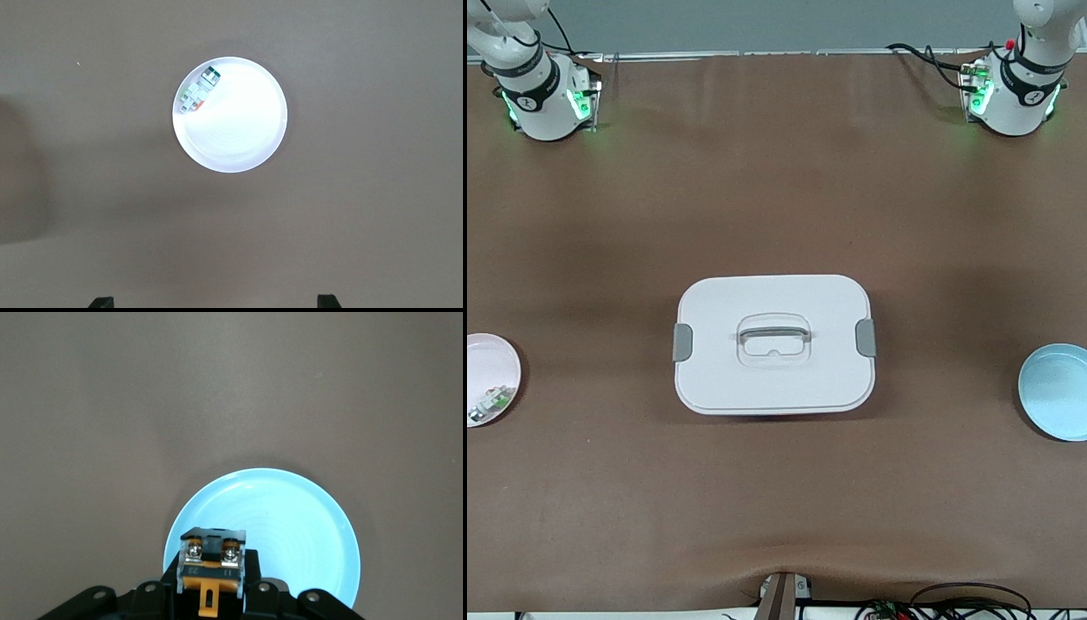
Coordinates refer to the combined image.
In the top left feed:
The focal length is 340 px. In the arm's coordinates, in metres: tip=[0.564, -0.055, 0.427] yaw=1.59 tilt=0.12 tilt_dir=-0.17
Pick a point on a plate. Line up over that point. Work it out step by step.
Plate: pixel (242, 128)
Where the gripper would land: (235, 153)
Error right in the image ≈ 0.013 m
Error up in the image ≈ 0.041 m
Image right, in the arm's axes = (cos(yaw), sin(yaw)) = (cos(1.59), sin(1.59)) = (-0.019, 1.000)
Image up, in the arm's axes = (-sin(yaw), cos(yaw)) = (-1.000, -0.019)
Move = error right × image right + error up × image up = 0.013 × (-0.019, 1.000) + 0.041 × (-1.000, -0.019) = (-0.041, 0.012) m
Target = tip + move = (0.564, -0.055) + (-0.041, 0.012) = (0.523, -0.043) m
Distance to move = √((-0.041)² + 0.012²) = 0.043 m
Already lined up (within 0.02 m)? 0.043 ≥ 0.02, so no
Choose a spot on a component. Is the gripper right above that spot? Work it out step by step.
Component: pixel (200, 87)
Where the gripper would land: (235, 153)
Error right in the image ≈ -0.051 m
Error up in the image ≈ 0.108 m
Image right, in the arm's axes = (cos(yaw), sin(yaw)) = (cos(1.59), sin(1.59)) = (-0.019, 1.000)
Image up, in the arm's axes = (-sin(yaw), cos(yaw)) = (-1.000, -0.019)
Move = error right × image right + error up × image up = -0.051 × (-0.019, 1.000) + 0.108 × (-1.000, -0.019) = (-0.107, -0.053) m
Target = tip + move = (0.564, -0.055) + (-0.107, -0.053) = (0.457, -0.108) m
Distance to move = √((-0.107)² + (-0.053)²) = 0.119 m
Lined up (within 0.02 m)? 0.119 ≥ 0.02, so no
